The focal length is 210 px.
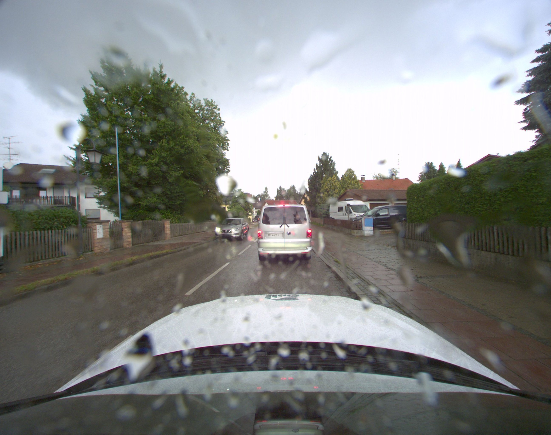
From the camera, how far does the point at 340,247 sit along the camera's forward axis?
9.74 meters

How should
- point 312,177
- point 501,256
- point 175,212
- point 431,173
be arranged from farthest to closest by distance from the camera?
point 431,173 > point 312,177 > point 175,212 > point 501,256

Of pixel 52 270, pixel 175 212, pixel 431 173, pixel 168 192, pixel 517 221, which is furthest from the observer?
pixel 431 173

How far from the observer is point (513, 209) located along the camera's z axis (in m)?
4.12

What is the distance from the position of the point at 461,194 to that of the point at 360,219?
8780 mm

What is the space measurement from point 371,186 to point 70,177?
144 feet

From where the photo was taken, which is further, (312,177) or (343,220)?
(312,177)

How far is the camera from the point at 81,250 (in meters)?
8.25

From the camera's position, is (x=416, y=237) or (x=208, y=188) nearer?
(x=416, y=237)

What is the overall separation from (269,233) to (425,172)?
212 feet

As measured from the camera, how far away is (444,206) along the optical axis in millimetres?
5969

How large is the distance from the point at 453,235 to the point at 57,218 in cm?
1321

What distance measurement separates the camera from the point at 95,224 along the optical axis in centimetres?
906

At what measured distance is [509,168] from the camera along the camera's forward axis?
4.14m

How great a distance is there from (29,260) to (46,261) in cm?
48

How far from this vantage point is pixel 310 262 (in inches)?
257

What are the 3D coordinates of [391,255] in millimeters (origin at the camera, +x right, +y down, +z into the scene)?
(3754, 1314, 6930)

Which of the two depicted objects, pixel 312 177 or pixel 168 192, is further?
pixel 312 177

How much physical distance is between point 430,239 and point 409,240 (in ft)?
3.36

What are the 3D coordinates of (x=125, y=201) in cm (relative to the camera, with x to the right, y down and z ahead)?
(-1048, -99, 1404)

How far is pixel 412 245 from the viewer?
7371mm

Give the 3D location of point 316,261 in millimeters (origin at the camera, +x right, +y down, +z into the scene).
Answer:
(1184, 1449, 6639)

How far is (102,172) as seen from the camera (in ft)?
44.9
